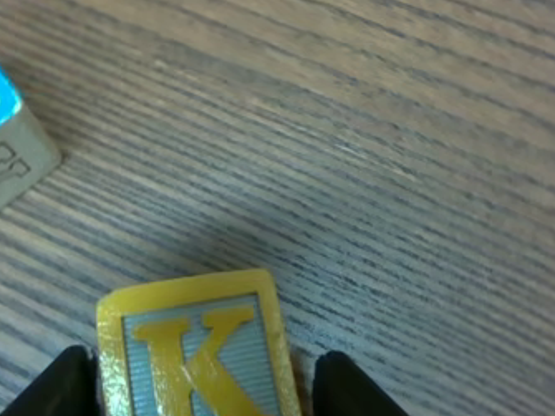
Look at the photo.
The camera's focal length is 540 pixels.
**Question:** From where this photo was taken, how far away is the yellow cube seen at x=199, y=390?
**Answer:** 3.3 inches

